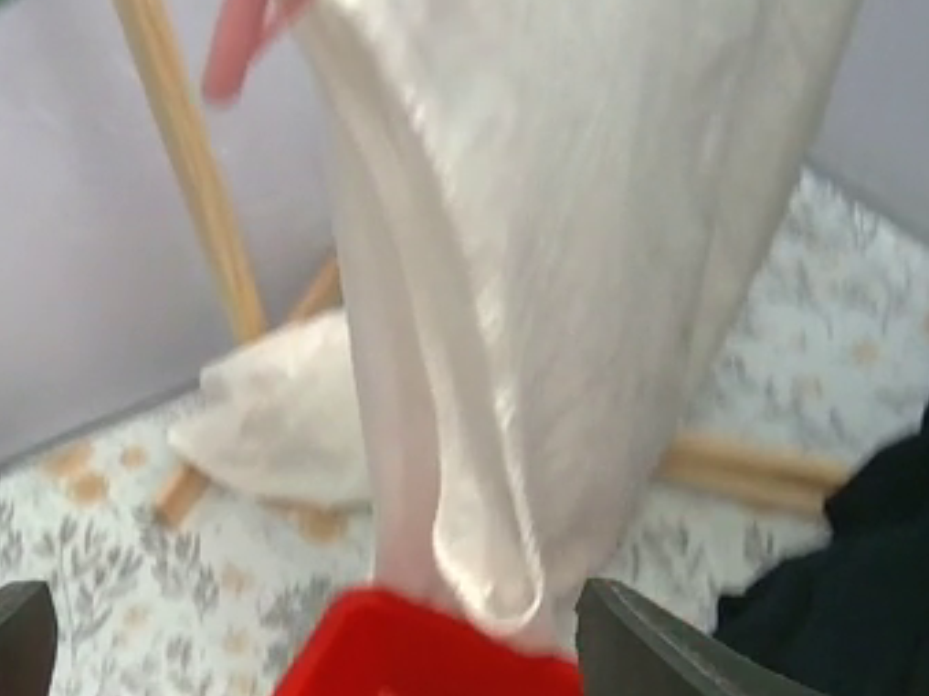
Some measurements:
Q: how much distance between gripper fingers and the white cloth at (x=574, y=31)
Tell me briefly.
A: I estimate 224 millimeters.
